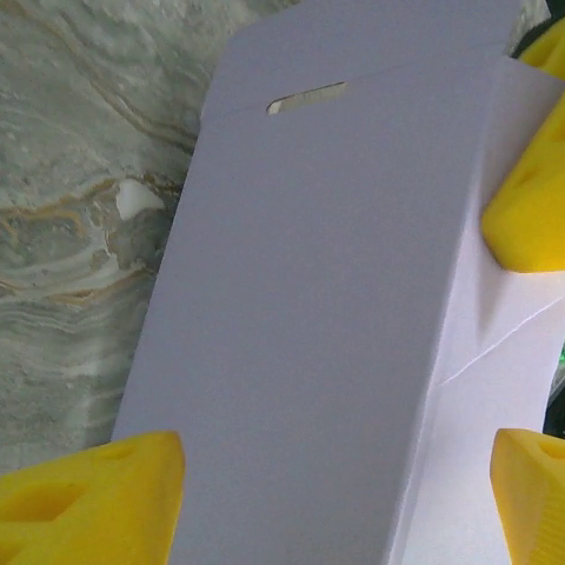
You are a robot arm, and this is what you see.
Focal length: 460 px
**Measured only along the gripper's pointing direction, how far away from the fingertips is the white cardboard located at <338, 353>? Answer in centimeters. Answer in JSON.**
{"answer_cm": 2.8}

